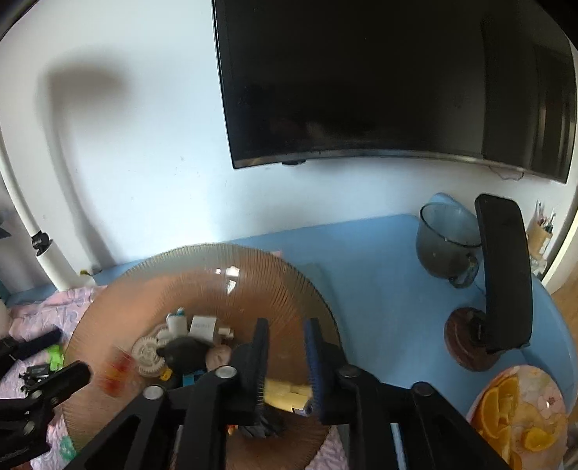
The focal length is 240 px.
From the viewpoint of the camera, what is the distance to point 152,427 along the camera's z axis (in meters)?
0.04

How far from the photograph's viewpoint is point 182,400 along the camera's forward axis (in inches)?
2.29

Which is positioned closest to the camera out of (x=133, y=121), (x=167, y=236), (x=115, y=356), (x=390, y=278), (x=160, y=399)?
(x=160, y=399)

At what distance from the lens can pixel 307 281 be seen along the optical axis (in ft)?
0.69

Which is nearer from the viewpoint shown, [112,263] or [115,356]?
[115,356]

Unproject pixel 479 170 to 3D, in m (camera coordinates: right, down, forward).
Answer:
(0.384, -0.142, 0.362)

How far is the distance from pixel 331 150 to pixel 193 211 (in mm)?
217

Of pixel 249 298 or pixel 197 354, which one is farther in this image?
pixel 249 298

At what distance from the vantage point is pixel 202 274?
10.40 inches

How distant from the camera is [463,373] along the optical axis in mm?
182

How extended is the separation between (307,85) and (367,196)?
0.23m

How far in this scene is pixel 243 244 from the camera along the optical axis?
374 millimetres

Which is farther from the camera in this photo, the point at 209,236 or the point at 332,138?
the point at 209,236

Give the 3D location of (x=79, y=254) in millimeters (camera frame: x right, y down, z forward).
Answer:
(-401, 24, 332)

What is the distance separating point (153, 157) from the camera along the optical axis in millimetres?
267

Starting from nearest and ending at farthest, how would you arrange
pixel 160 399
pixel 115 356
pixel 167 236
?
pixel 160 399
pixel 115 356
pixel 167 236

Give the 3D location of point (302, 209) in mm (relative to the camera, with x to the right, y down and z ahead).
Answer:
(22, -39, 377)

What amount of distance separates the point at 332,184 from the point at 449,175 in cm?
23.2

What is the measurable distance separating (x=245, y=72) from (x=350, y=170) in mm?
219

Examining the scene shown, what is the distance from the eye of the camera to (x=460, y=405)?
15.5 cm

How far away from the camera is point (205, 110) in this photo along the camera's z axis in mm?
247

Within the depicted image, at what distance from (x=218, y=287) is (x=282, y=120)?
0.19m

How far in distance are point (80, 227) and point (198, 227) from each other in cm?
22.3
